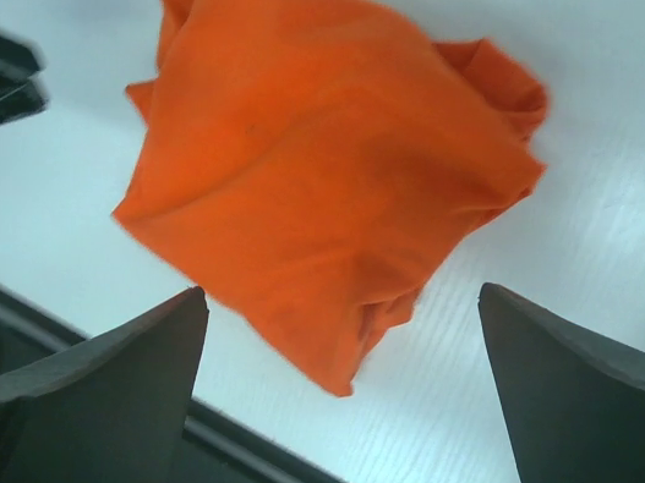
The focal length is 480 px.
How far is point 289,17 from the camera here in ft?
0.785

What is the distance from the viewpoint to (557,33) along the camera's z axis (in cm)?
22.1

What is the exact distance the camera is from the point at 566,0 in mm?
217

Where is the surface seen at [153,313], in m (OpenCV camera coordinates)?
(-0.042, 0.018, 0.121)

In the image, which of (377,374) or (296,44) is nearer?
(296,44)

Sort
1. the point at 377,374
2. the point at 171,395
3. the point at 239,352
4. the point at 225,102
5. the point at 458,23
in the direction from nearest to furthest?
the point at 171,395 < the point at 458,23 < the point at 225,102 < the point at 377,374 < the point at 239,352

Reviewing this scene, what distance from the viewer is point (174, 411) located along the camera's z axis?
0.123 meters

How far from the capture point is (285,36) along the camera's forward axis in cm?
23.9

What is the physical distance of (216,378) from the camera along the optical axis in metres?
0.348

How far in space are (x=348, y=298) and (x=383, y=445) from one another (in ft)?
0.370

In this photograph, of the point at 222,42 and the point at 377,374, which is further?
the point at 377,374

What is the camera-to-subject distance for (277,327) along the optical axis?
11.05 inches

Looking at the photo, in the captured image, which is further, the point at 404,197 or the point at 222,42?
the point at 222,42

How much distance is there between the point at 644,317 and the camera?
230mm

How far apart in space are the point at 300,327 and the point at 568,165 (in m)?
0.166

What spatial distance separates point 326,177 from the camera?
242 mm

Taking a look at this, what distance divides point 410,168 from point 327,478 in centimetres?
22.8

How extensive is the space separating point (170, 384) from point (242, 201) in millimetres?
157

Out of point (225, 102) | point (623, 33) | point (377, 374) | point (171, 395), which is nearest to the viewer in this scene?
point (171, 395)

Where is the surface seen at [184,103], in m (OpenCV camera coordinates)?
(-0.078, -0.078, 0.274)

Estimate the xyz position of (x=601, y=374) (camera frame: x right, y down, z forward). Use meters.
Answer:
(0.047, 0.022, 0.077)

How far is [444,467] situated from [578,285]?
0.459ft

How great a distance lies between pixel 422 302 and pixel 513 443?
6.09 inches
